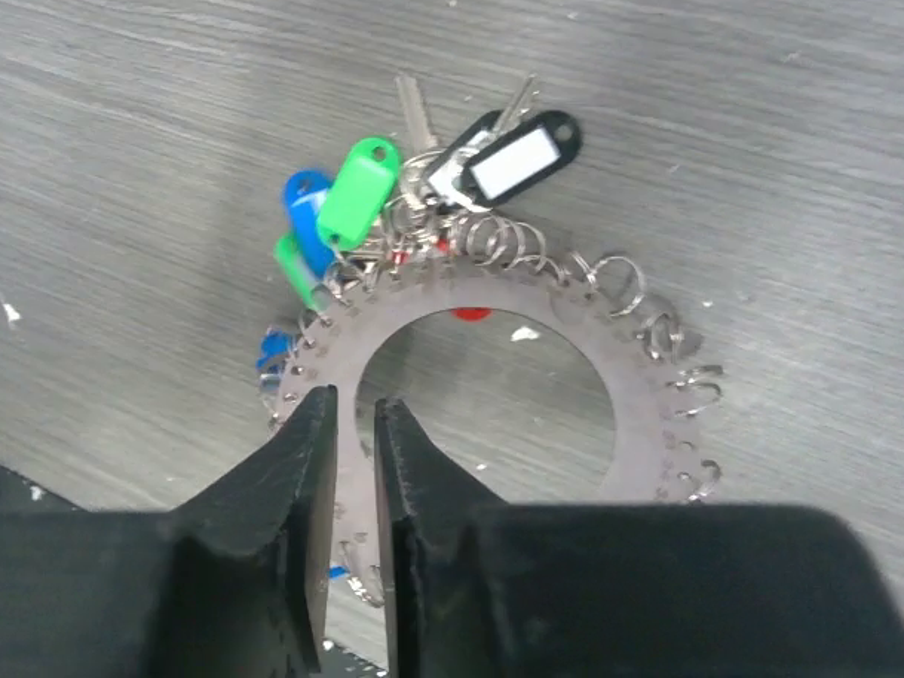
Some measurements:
* **the silver key @ (423,140) L-R distance from jaws (inches):** 1.0 to the right
* **the silver key @ (423,140) along-axis offset from the fingertips (inches):** 5.5
* **left or right from the jaws to the blue-tagged key @ (306,187):** left
* **TCP approach distance the blue-tagged key @ (306,187) (inches):** 5.4
* **fingertips → the green tag @ (367,174) (inches):** 5.2
